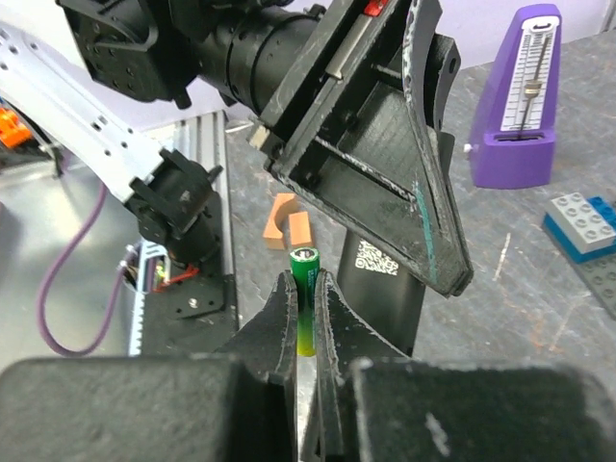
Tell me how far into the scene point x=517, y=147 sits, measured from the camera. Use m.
0.488 meters
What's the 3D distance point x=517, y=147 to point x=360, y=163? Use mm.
397 millimeters
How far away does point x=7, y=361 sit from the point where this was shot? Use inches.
19.9 inches
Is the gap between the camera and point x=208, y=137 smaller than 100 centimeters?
yes
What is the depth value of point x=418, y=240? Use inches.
6.3 inches
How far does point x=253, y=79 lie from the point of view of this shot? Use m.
0.210 meters
